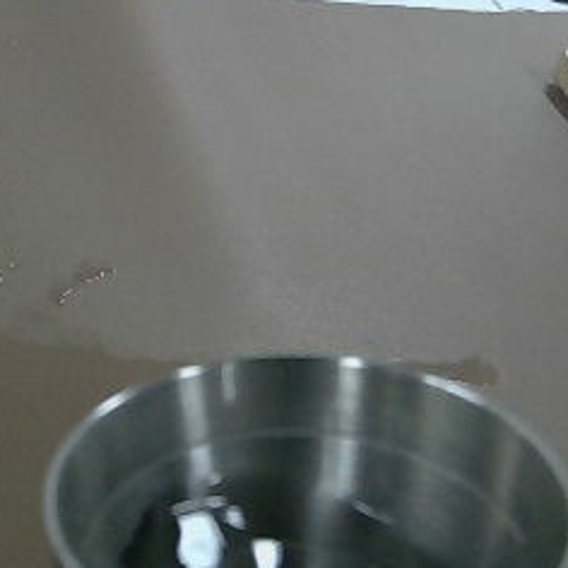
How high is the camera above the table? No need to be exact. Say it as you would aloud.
twenty-five centimetres
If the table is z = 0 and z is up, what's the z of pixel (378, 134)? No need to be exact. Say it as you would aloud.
zero centimetres
